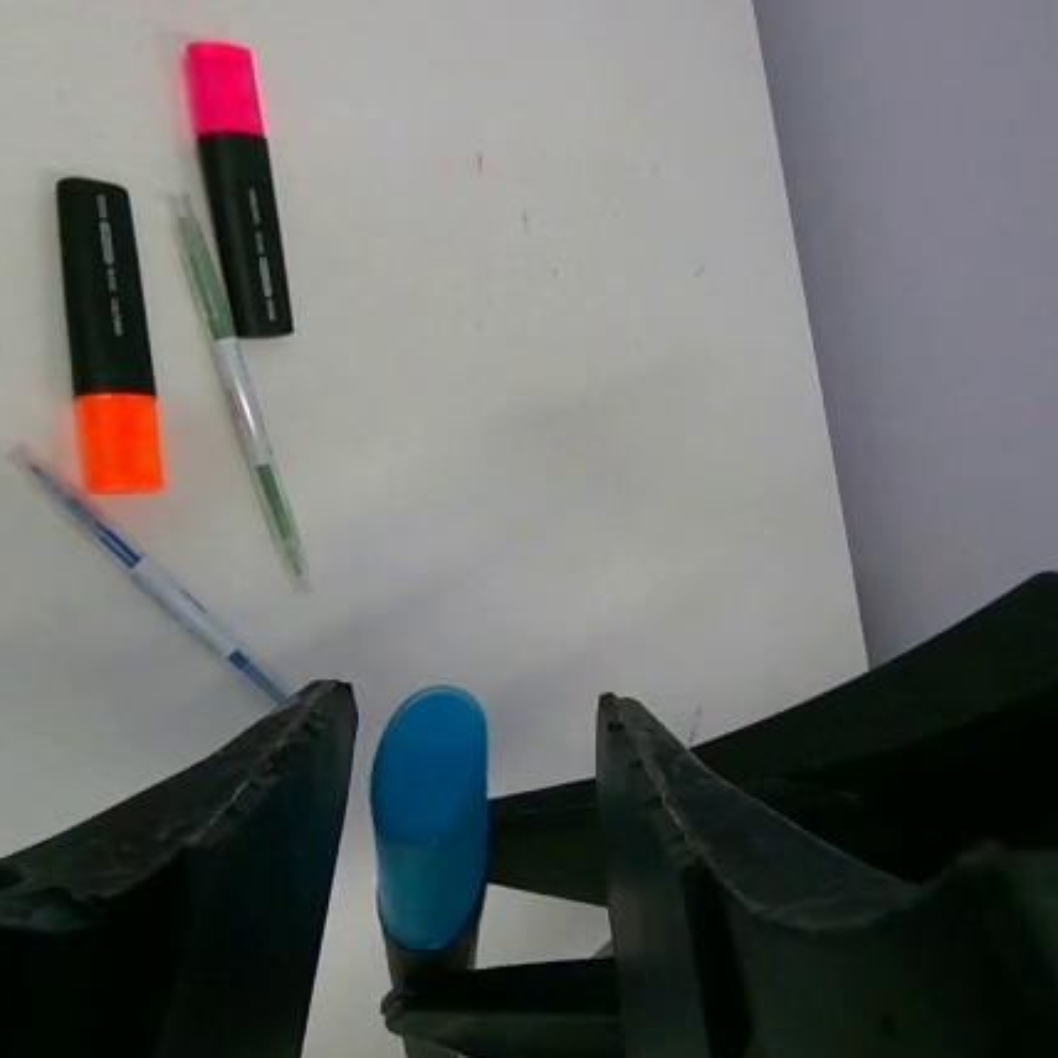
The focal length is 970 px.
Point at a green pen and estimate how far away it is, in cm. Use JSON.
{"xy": [191, 236], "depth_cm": 35.2}
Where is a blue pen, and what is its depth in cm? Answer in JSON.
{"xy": [152, 574], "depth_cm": 34.1}
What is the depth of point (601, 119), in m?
0.522
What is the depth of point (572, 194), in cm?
50.4
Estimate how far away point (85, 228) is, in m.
0.319
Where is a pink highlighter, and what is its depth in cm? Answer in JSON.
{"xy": [223, 92], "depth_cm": 35.1}
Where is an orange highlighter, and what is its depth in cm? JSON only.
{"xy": [107, 327], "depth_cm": 32.1}
